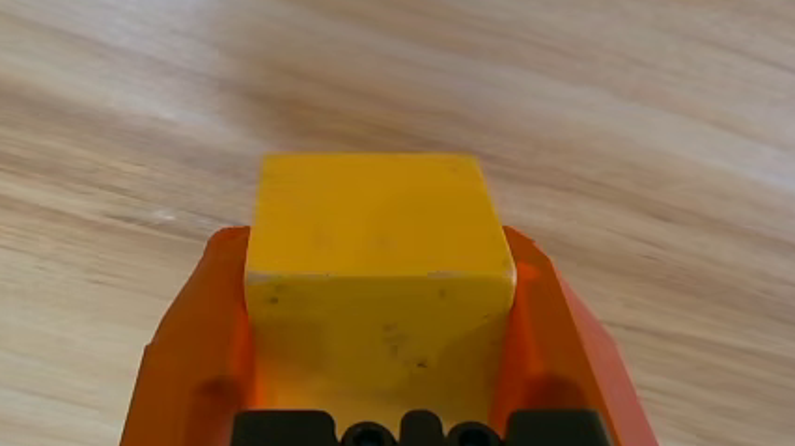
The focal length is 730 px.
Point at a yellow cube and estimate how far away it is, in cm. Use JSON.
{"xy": [377, 262], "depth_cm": 11.2}
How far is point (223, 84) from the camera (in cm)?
16.7
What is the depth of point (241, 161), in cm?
17.7
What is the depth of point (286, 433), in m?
0.079
